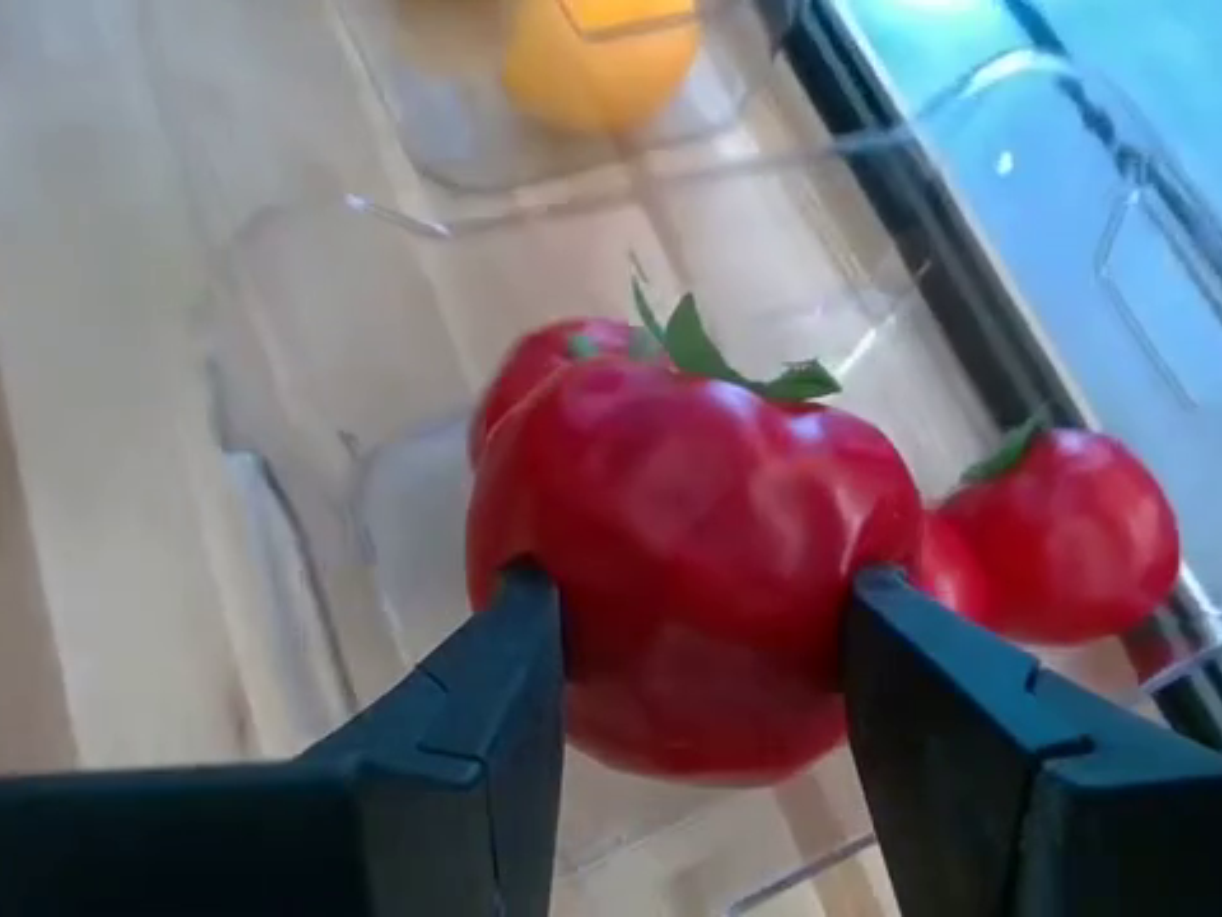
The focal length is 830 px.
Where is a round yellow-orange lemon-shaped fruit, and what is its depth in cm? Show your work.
Pixel: (596, 52)
Opposite edges: (505, 66), (691, 66)
Size in pixels = 691 - 505 = 186 px
Real size ≈ 6.9 cm
Distance = focal length × real size / size in pixels = 830 × 6.9 / 186 = 30.8 cm
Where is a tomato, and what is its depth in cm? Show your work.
Pixel: (1062, 518)
Opposite edges: (1025, 442), (1106, 634)
Size in pixels = √((1106 - 1025)² + (634 - 442)²) = 208 px
Real size ≈ 6.0 cm
Distance = focal length × real size / size in pixels = 830 × 6.0 / 208 = 23.9 cm
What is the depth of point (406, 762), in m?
0.058
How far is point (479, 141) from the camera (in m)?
0.321
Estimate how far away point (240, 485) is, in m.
0.258
